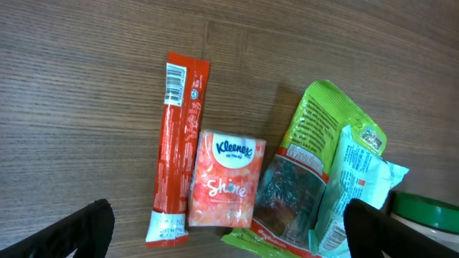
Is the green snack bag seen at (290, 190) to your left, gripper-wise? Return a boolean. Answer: False
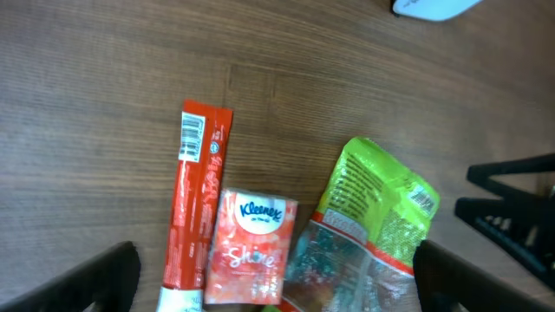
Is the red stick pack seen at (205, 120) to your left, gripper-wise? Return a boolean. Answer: True
